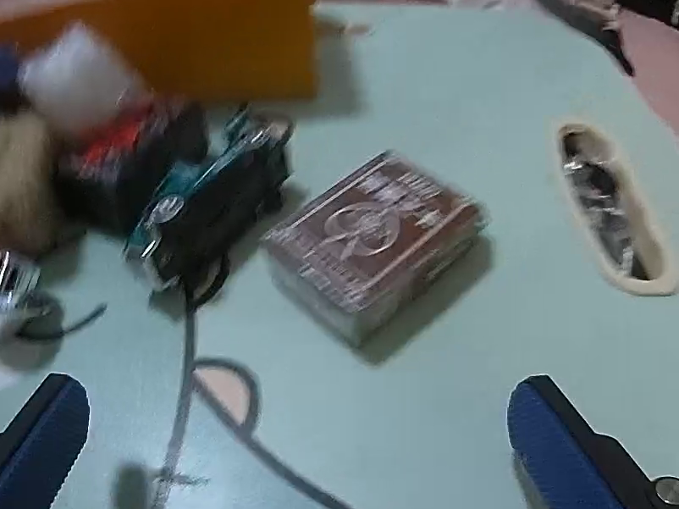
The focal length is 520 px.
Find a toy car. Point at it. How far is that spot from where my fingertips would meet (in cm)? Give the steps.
Where the fingertips would meet: at (299, 378), depth: about 12.9 cm
Toy car: at (211, 203), depth: about 15.7 cm
Forward = object depth - fingertip depth = 15.7 - 12.9 = 2.8 cm
Right of the fingertips: about -2.7 cm
Down from the fingertips: about -4.6 cm
Distance = sqrt(forward^2 + right^2 + down^2) = sqrt(2.8^2 + (-2.7)^2 + (-4.6)^2) = 6.0 cm
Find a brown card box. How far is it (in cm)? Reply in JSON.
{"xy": [356, 252], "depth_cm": 14.1}
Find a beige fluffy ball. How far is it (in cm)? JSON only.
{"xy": [3, 176], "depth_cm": 15.3}
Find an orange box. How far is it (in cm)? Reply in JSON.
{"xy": [206, 8], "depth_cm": 20.2}
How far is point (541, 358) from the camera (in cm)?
13.4
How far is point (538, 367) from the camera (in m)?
0.132
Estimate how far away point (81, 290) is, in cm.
16.4
